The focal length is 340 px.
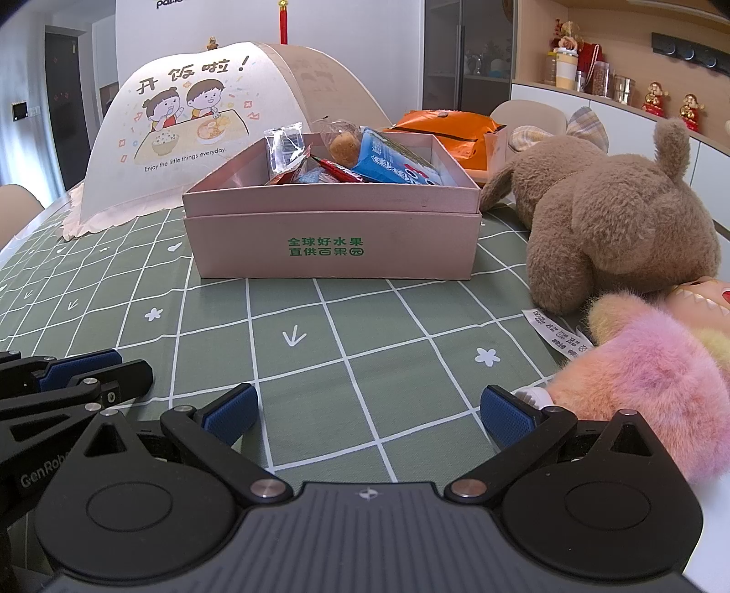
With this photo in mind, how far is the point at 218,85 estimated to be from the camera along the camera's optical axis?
36.7cm

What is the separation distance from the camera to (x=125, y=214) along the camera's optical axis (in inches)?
13.92

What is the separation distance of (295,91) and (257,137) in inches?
3.46

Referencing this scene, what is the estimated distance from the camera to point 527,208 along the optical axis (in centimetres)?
25.8

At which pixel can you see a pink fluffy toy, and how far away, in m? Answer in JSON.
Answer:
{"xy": [652, 388], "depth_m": 0.100}

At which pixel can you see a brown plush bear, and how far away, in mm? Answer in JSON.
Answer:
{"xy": [612, 219], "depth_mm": 139}

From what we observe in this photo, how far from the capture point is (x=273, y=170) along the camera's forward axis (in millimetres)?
326

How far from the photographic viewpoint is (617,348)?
12.3 cm

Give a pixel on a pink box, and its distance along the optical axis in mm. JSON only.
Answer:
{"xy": [332, 246], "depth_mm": 217}

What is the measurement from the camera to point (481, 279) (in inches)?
9.19

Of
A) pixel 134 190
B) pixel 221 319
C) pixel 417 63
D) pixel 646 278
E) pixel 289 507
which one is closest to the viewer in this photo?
pixel 289 507

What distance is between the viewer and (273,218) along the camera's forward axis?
0.673 feet

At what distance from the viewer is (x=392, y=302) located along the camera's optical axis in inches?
8.34

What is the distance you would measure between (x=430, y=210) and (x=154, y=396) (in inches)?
7.62

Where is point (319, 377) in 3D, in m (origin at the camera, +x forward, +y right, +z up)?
(0.166, -0.025, -0.034)

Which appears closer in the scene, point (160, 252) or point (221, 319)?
point (221, 319)

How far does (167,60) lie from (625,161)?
607 millimetres

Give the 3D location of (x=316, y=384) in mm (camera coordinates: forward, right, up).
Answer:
(163, -25, -37)

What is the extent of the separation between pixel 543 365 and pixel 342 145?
0.849ft

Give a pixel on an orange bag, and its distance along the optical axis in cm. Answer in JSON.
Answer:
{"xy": [450, 125], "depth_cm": 36.6}

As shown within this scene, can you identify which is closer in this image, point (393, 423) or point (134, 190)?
point (393, 423)
